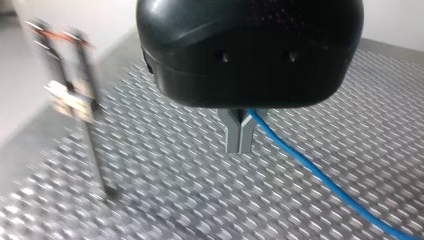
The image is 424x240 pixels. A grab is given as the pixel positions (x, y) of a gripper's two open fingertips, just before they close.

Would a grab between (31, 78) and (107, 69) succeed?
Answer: Yes

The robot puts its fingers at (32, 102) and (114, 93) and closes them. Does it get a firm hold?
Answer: No

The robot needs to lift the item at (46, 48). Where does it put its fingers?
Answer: [[28, 90], [103, 53]]

